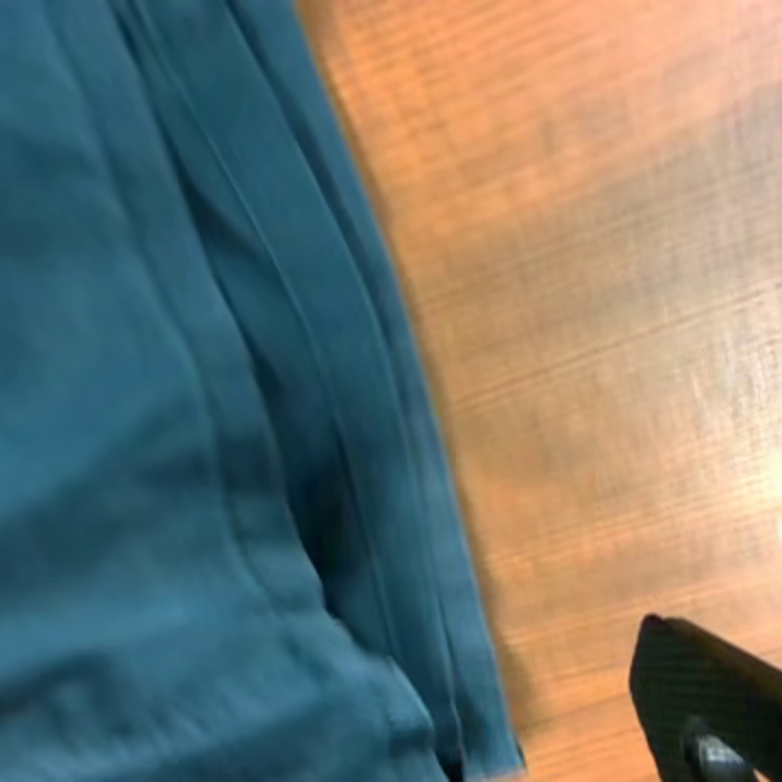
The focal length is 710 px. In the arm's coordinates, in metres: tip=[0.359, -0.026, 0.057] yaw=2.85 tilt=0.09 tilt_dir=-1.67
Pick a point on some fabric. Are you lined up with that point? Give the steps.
Fabric: pixel (24, 394)
Where the gripper would land: (316, 445)
Offset right in the picture ≈ -0.066 m
Offset up in the picture ≈ 0.011 m
Picture right, in the arm's axes = (cos(yaw), sin(yaw)) = (cos(2.85), sin(2.85)) = (-0.958, 0.287)
Picture up, in the arm's axes = (-sin(yaw), cos(yaw)) = (-0.287, -0.958)
Move = offset right × picture right + offset up × picture up = -0.066 × (-0.958, 0.287) + 0.011 × (-0.287, -0.958) = (0.060, -0.029) m
Target = tip + move = (0.359, -0.026) + (0.060, -0.029) = (0.419, -0.055) m
Distance to move = √(0.060² + (-0.029)²) = 0.067 m
Lined up (within 0.02 m)? 0.067 ≥ 0.02, so no
